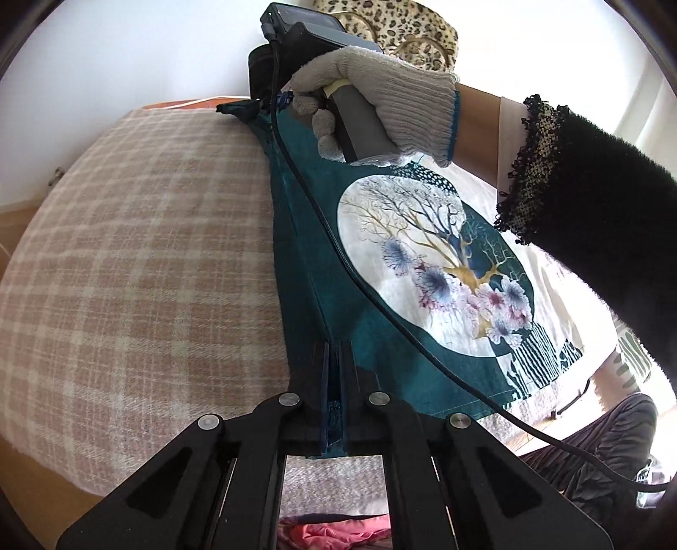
Input: i need the depth for the spot at pixel (x=395, y=220)
No need to be exact.
Output: 28 centimetres
Input: Report the depth value at the spot at pixel (x=172, y=109). No need to be exact.
Output: 36 centimetres
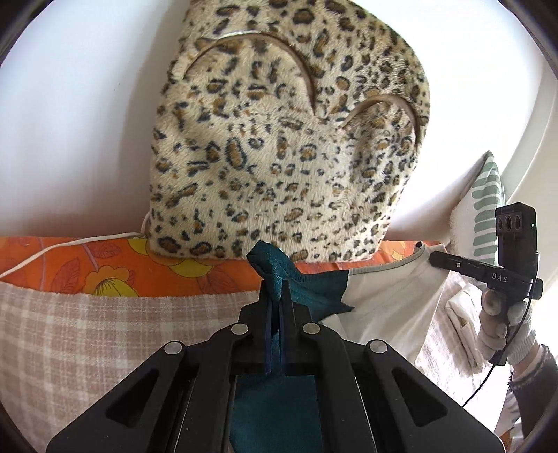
Input: i need the depth for the spot at pixel (x=147, y=197)
No need to be exact.
Output: 28 centimetres
Input: Report the depth value at the spot at pixel (x=438, y=111). No need to be exact.
Output: 30 centimetres
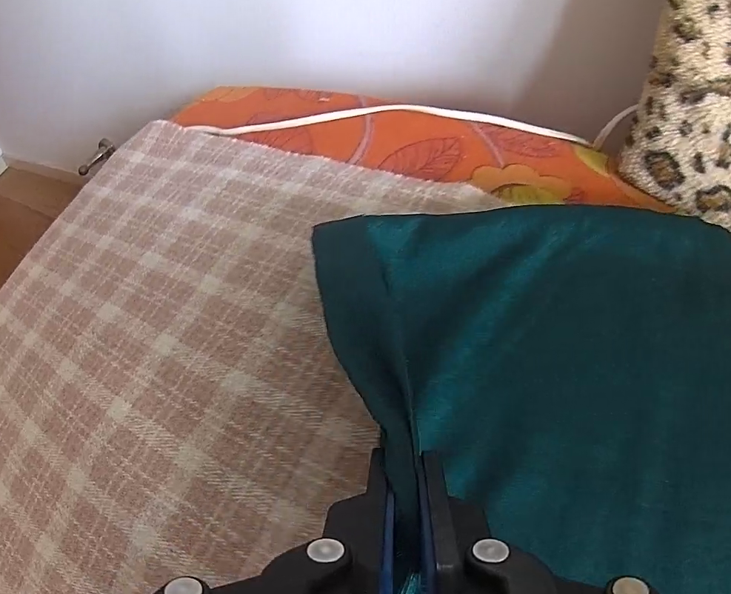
Input: i need the depth for the spot at pixel (x=381, y=104)
No need to be exact.
Output: 31 centimetres
Input: Report the depth value at the spot at pixel (x=85, y=181). No need to be exact.
Output: 89 centimetres
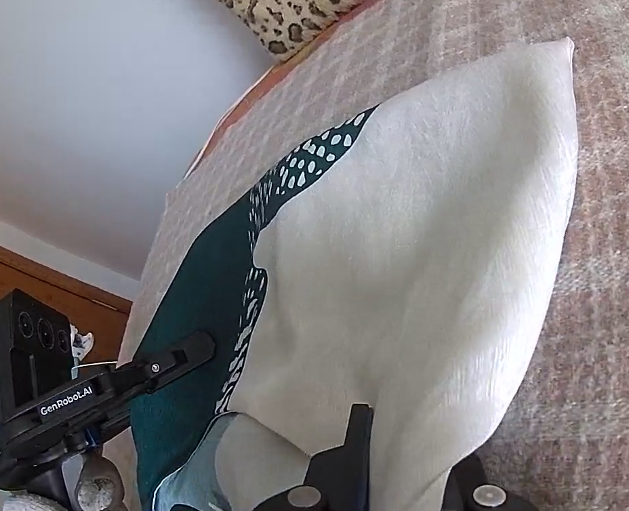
Input: i need the depth for the spot at pixel (x=434, y=202)
No need to be exact.
Output: 13 centimetres
Input: Report the depth value at the spot at pixel (x=444, y=503). No need to be exact.
Output: 7 centimetres
